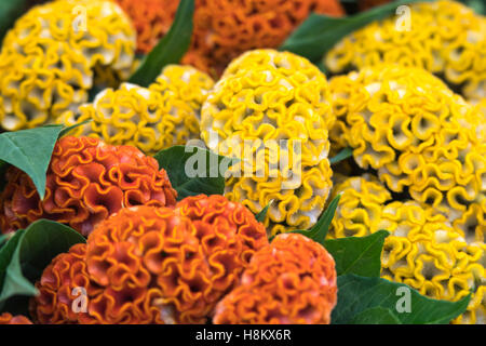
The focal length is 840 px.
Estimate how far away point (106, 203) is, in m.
0.38
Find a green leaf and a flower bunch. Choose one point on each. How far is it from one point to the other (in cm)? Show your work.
Green leaf: pixel (390, 301), depth ≈ 36.7 cm
Flower bunch: pixel (153, 264), depth ≈ 33.0 cm
Offset across the image ≈ 10.1 cm
Depth offset = 36.7 − 33.0 = 3.7 cm
Straight-line distance = √(offset across the image² + depth offset²) = √(10.1² + 3.7²) = 10.8 cm
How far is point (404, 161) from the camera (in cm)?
41.8
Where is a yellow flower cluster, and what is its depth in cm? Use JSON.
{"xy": [272, 136], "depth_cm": 39.6}
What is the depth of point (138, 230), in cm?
33.3
